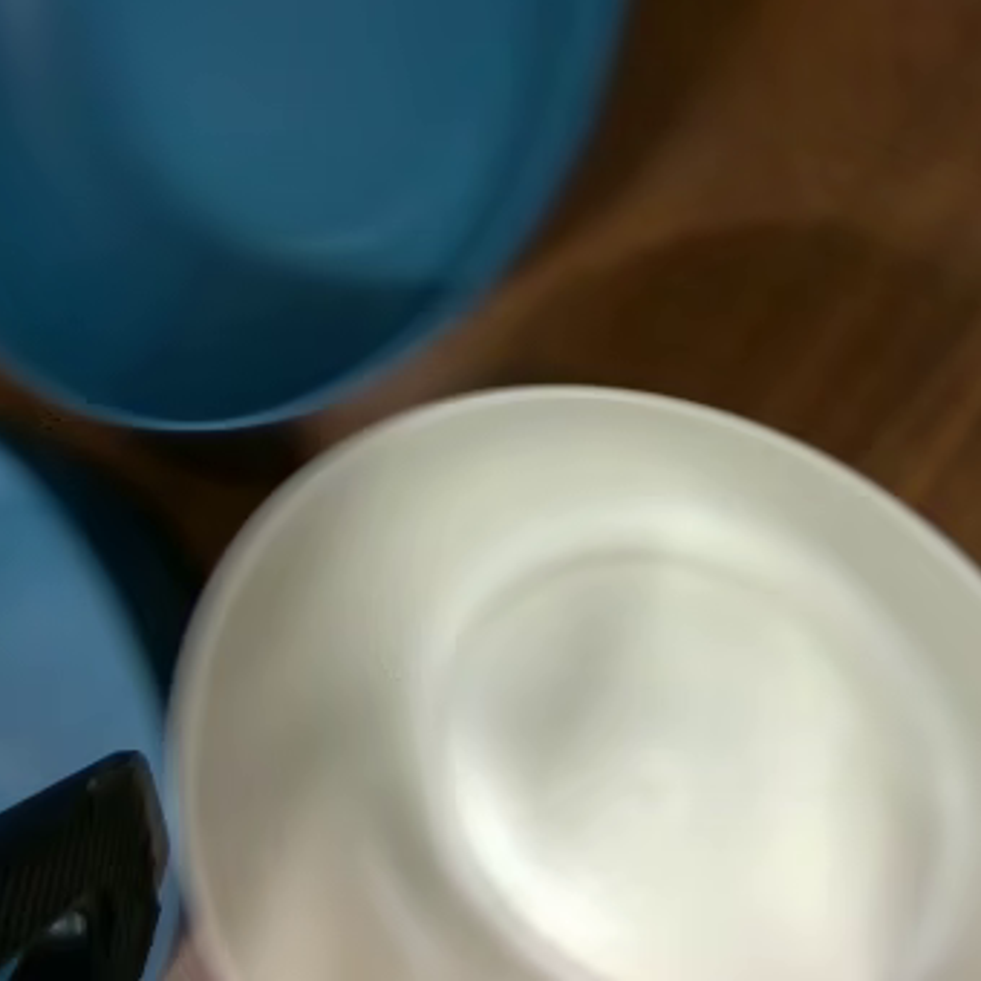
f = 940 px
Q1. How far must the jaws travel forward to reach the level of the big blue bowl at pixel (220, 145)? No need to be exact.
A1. About 195 millimetres.

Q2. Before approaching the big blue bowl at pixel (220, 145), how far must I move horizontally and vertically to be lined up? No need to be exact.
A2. Left 114 millimetres, up 43 millimetres.

